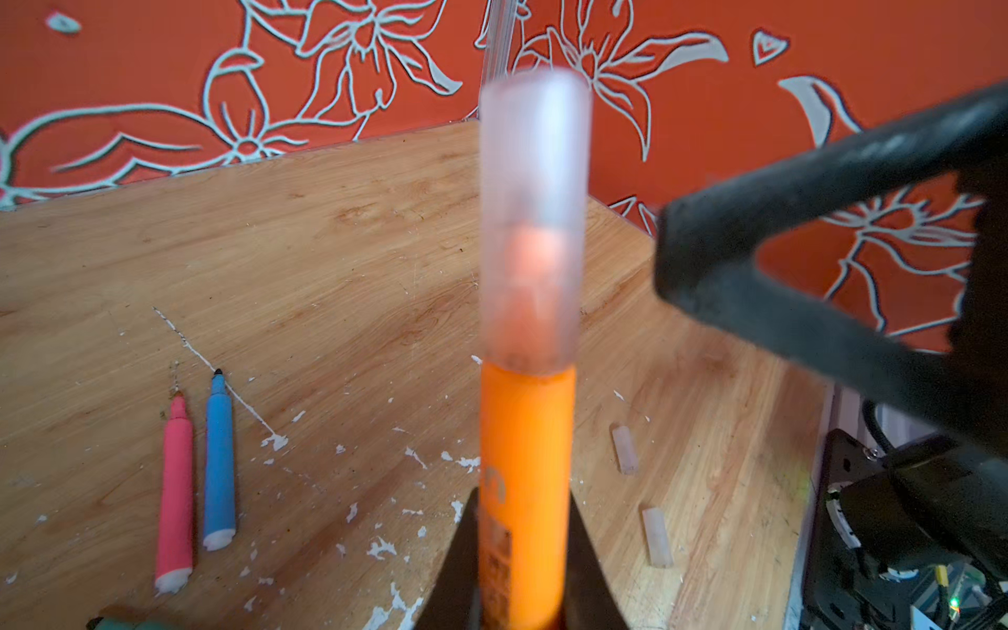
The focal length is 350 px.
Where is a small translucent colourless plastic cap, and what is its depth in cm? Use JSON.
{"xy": [533, 106], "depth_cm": 4.2}
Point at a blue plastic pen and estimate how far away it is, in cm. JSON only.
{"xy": [218, 493], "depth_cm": 22.6}
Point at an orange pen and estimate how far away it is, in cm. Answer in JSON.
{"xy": [526, 473], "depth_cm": 5.1}
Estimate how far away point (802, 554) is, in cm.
29.6
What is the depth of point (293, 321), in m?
0.33
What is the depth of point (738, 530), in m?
0.30
